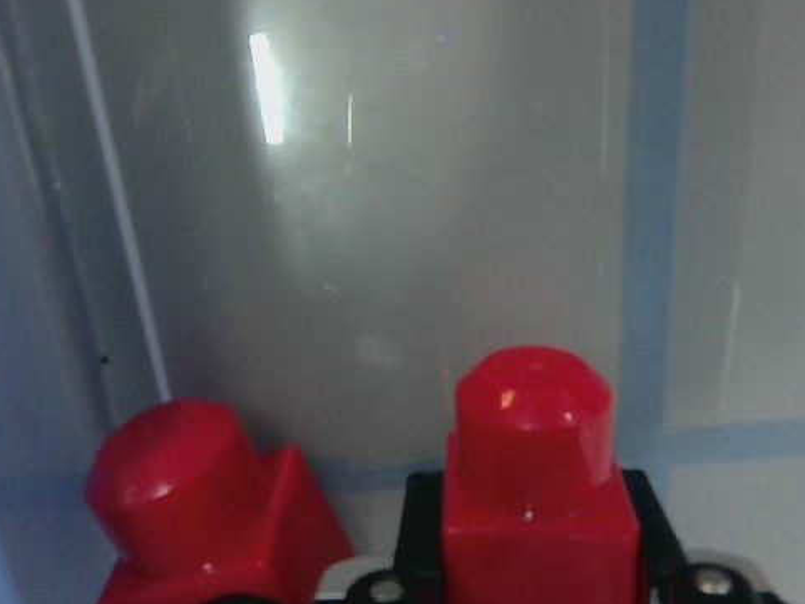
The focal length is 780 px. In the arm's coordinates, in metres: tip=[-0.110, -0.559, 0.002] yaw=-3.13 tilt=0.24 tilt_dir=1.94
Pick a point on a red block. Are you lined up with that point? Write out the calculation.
Red block: pixel (541, 529)
Where the gripper would land: (519, 486)
Offset right in the picture ≈ -0.003 m
Offset up in the picture ≈ 0.026 m (measured in the arm's xy plane; from this camera angle, the point appears below the landing spot)
Picture right, in the arm's axes = (cos(yaw), sin(yaw)) = (cos(-3.13), sin(-3.13)) = (-1.000, -0.012)
Picture up, in the arm's axes = (-sin(yaw), cos(yaw)) = (0.012, -1.000)
Move = offset right × picture right + offset up × picture up = -0.003 × (-1.000, -0.012) + 0.026 × (0.012, -1.000) = (0.003, -0.026) m
Target = tip + move = (-0.110, -0.559) + (0.003, -0.026) = (-0.107, -0.585) m
Distance to move = √(0.003² + (-0.026)²) = 0.026 m
Lined up (within 0.02 m)? 0.026 ≥ 0.02, so no
